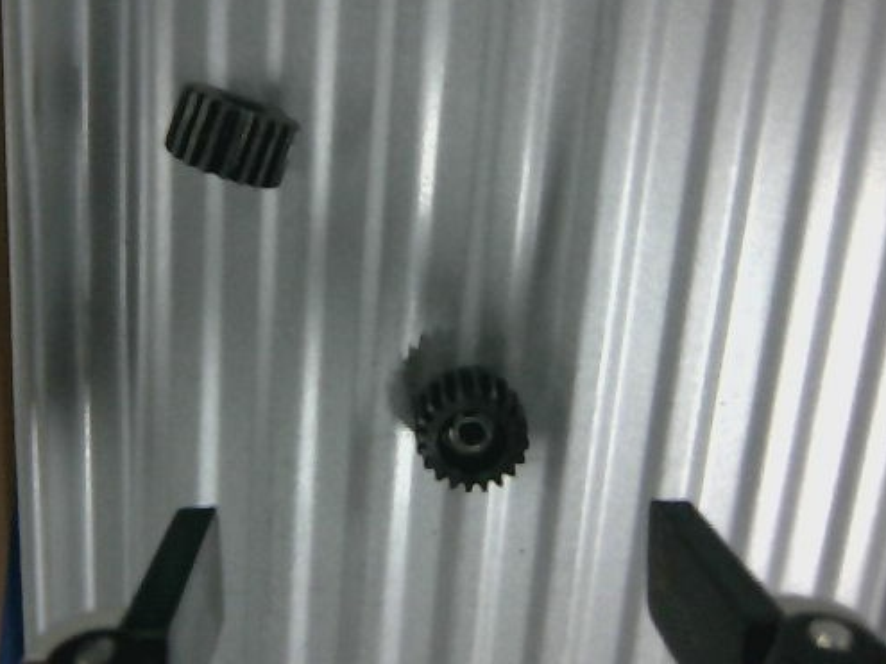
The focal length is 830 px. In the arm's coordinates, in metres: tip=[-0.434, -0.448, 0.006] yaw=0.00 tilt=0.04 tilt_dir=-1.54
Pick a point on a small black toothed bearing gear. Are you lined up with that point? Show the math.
Small black toothed bearing gear: pixel (469, 423)
Going straight down, the gripper lands at: (425, 502)
Error right in the image ≈ 0.008 m
Error up in the image ≈ 0.020 m
Image right, in the arm's axes = (cos(yaw), sin(yaw)) = (cos(0.00), sin(0.00)) = (1.000, 0.000)
Image up, in the arm's axes = (-sin(yaw), cos(yaw)) = (0.000, 1.000)
Move = error right * image right + error up * image up = 0.008 * (1.000, 0.000) + 0.020 * (0.000, 1.000) = (0.008, 0.020) m
Target = tip + move = (-0.434, -0.448) + (0.008, 0.020) = (-0.426, -0.428) m
Distance to move = sqrt(0.008^2 + 0.020^2) = 0.022 m
Lined up (within 0.02 m)? 0.022 >= 0.02, so no
